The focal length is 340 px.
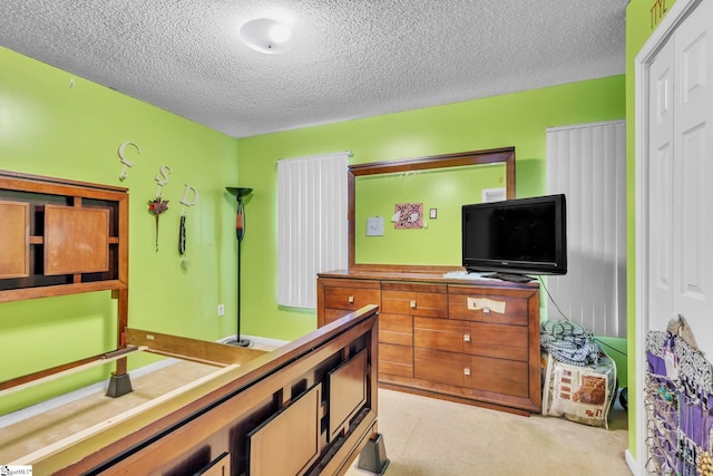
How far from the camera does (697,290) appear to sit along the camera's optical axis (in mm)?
1242

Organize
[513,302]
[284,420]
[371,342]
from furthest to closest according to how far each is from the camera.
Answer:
[513,302]
[371,342]
[284,420]

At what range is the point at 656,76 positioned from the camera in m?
1.55

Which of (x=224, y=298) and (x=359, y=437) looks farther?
(x=224, y=298)

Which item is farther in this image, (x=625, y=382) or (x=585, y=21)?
(x=625, y=382)

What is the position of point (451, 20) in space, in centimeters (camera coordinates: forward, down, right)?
(193, -125, 55)

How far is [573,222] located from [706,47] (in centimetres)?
161

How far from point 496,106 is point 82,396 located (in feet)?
13.4

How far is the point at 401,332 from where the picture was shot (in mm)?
2682

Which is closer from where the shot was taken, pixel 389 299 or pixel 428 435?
pixel 428 435

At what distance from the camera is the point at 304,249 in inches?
145

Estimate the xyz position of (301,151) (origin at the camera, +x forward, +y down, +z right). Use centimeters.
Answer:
(376, -98, -62)

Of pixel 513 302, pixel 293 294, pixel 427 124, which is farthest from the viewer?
pixel 293 294

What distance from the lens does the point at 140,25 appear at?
194cm

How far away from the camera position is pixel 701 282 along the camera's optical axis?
1219mm

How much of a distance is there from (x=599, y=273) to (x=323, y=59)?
258 cm

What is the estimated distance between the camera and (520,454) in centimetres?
192

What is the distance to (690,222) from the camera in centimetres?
129

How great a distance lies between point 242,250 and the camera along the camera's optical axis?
4086mm

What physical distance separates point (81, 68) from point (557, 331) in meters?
3.96

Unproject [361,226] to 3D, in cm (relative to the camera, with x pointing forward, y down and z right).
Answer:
(346, -12, 5)

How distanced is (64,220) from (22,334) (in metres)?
0.86

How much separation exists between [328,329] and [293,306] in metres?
2.46
